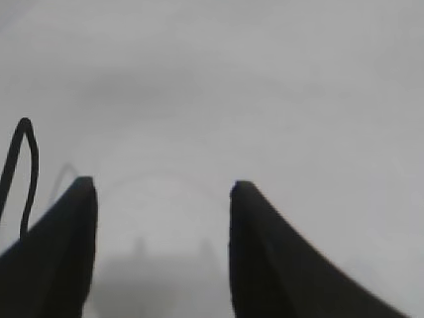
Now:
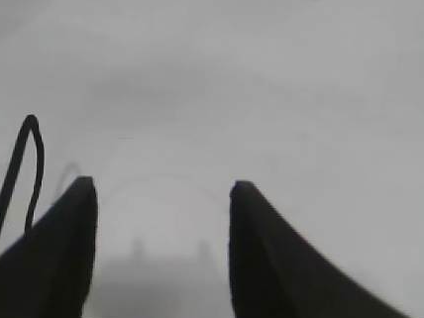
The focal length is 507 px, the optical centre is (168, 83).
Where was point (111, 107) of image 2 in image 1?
[103, 106]
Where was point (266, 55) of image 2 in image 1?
[257, 46]
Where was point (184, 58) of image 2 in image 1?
[174, 53]
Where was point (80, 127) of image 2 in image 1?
[73, 127]
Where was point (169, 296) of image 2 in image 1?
[171, 293]
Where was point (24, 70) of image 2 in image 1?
[13, 73]
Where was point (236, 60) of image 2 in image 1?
[226, 53]
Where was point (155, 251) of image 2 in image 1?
[154, 248]
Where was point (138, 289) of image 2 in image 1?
[139, 287]
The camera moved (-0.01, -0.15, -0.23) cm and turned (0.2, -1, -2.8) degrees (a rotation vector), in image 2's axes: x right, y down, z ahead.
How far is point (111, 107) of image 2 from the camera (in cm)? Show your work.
In image 1: (103, 106)
Lens distortion: small
Corrected for the turn = (103, 106) rotated by (-0.2, 1, 2.8) degrees = (111, 105)
Disparity in y = 105 − 107 = -2 px, too small to triangulate
Depth ≈ 28.3 cm
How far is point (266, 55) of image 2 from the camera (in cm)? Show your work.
In image 1: (257, 46)
Lens distortion: small
Corrected for the turn = (257, 46) rotated by (-0.2, 1, 2.8) degrees = (268, 52)
Disparity in y = 52 − 55 = -3 px, too small to triangulate
Depth ≈ 29.7 cm
